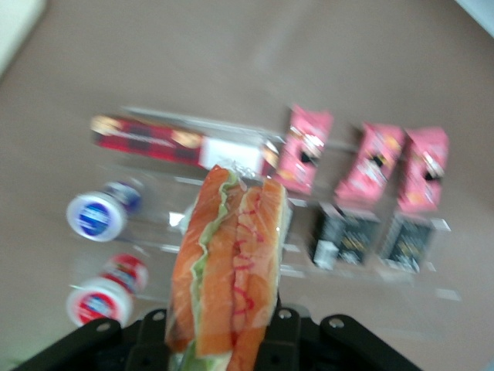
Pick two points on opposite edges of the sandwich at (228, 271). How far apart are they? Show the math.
Real size ≈ 4.4 cm
Edge pixels: (174, 265), (278, 278)
Apparent size = √((278 − 174)² + (278 − 265)²) = 105 px
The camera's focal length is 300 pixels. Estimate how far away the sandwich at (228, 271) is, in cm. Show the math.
Depth = focal length × real size ÷ apparent size = 300 × 4.4 ÷ 105 = 12.6 cm
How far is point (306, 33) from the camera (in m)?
0.463
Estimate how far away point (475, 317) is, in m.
0.578
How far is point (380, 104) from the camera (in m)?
0.488
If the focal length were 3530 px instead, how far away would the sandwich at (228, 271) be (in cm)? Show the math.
Depth = focal length × real size ÷ apparent size = 3530 × 4.4 ÷ 105 = 147.9 cm
